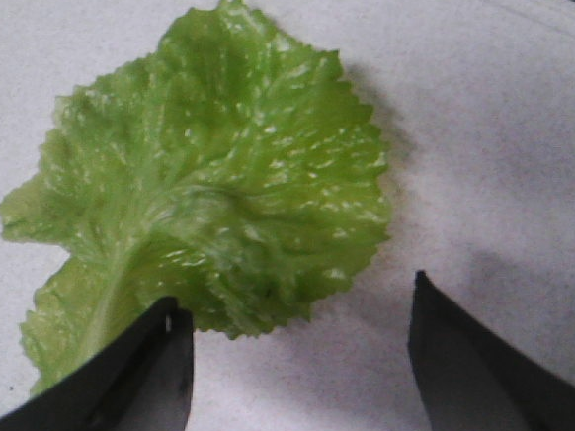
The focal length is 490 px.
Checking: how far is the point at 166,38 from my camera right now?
Approx. 15.8cm
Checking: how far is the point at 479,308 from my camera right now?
Approx. 15.3cm
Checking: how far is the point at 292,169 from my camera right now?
Approx. 13.9cm
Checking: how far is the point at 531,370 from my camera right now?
Approx. 7.9cm
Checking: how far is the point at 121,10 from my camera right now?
Approx. 17.6cm
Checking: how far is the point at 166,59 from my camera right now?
Approx. 15.5cm
